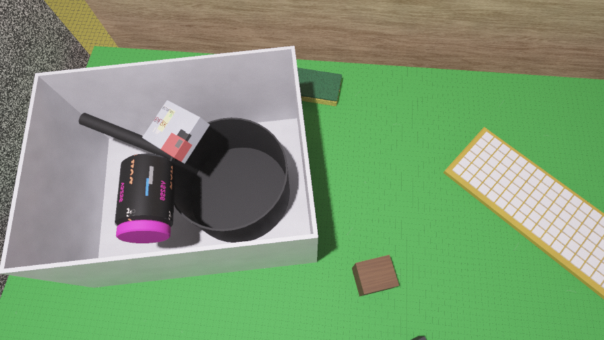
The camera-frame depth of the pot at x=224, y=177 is 74.1 centimetres.
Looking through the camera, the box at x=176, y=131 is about 59.5 centimetres away.
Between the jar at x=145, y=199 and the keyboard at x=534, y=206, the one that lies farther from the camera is the keyboard.
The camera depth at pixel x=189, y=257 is 50.9 centimetres.
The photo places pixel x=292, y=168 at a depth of 74.8 centimetres.
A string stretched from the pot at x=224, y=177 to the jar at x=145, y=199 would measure 22.2 centimetres.
